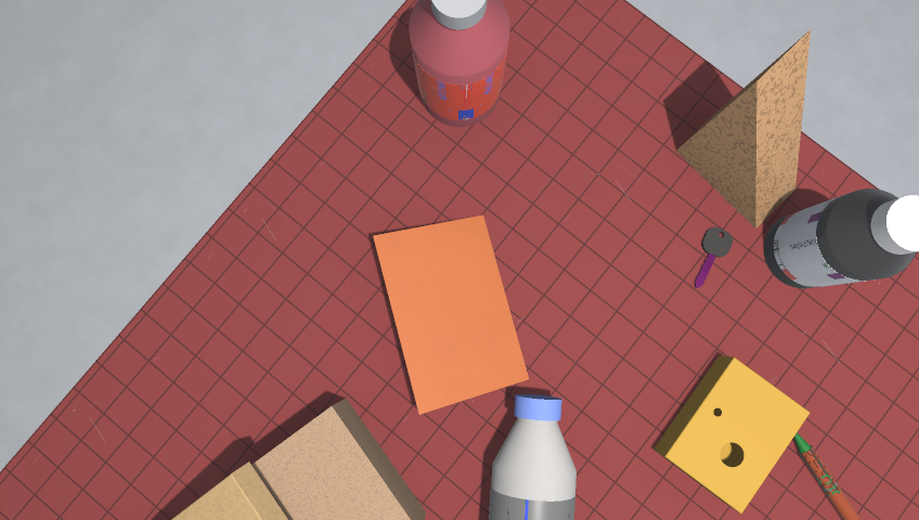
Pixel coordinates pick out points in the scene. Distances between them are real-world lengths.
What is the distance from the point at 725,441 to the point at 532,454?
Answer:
roughly 0.128 m
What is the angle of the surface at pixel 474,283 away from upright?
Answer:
roughly 66°
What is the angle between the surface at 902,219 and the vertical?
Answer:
roughly 90°
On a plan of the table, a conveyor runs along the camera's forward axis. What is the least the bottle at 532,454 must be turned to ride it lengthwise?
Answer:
roughly 8°
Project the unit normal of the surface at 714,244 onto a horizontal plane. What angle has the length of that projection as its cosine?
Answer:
roughly 90°
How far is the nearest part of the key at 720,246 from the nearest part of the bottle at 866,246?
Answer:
roughly 0.023 m
